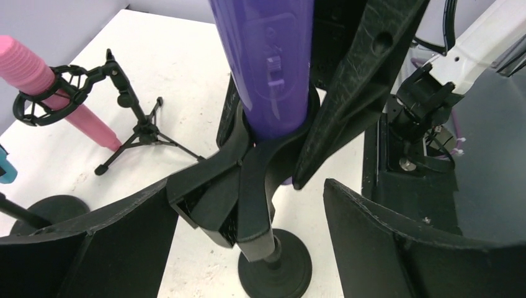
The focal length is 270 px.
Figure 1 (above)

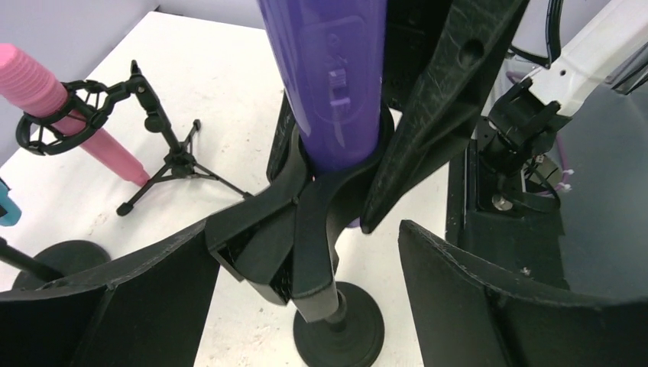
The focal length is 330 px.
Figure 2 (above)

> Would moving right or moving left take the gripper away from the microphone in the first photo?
right
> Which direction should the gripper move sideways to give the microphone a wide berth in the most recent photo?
right
